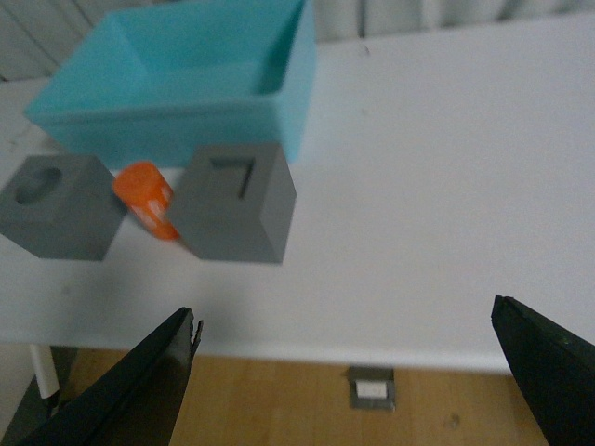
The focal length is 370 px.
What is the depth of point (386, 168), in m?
0.419
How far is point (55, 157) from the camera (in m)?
0.405
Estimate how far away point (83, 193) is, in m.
0.385
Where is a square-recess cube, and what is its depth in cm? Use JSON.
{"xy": [233, 203], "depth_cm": 32.1}
